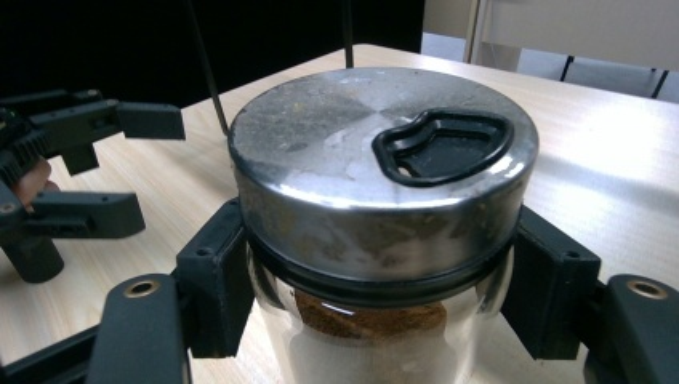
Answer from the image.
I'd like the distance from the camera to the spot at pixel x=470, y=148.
2.5 inches
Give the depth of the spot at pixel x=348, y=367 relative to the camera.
2.8 inches
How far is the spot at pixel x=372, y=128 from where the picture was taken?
2.7 inches
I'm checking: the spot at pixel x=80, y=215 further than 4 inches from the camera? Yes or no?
Yes
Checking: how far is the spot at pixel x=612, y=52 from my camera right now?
50.5 inches
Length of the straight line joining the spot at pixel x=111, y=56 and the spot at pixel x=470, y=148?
44.5 inches
